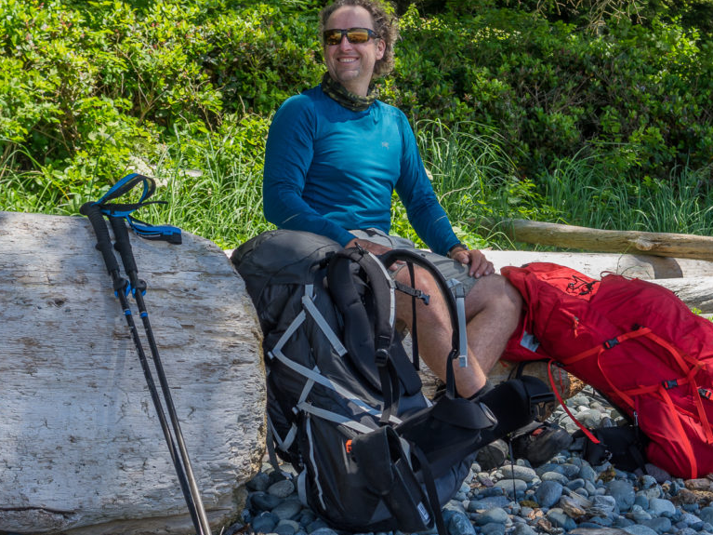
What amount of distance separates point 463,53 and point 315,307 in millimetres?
5136

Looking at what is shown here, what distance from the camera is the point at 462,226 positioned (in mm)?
5851

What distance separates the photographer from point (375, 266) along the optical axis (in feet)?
9.44

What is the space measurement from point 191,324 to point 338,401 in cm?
52

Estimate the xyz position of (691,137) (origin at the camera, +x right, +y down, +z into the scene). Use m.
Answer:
(2.96, -1.15, 7.69)

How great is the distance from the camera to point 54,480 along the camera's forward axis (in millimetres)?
2645

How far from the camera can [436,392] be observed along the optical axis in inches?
142

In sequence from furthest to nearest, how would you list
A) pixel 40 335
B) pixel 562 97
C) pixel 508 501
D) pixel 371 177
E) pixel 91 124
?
pixel 562 97, pixel 91 124, pixel 371 177, pixel 508 501, pixel 40 335

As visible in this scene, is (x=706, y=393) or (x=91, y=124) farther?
(x=91, y=124)

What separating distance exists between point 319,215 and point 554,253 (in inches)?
85.4

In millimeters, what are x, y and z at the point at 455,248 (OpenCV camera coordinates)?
(433, -82, 3864)

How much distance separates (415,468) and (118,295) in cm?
105

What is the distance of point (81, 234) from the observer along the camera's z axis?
2.82 metres

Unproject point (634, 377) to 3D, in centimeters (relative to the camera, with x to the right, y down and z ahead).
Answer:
(109, 43, 346)

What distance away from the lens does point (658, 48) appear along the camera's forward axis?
7909mm

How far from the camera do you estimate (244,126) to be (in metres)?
5.84

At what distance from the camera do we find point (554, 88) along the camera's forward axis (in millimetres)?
7481

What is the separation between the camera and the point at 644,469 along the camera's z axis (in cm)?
340

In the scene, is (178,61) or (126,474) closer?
(126,474)

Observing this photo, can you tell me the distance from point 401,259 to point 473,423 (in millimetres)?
638

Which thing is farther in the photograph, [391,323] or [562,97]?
[562,97]

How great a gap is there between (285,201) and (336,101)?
22.5 inches

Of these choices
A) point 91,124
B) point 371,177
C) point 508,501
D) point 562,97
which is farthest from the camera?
point 562,97
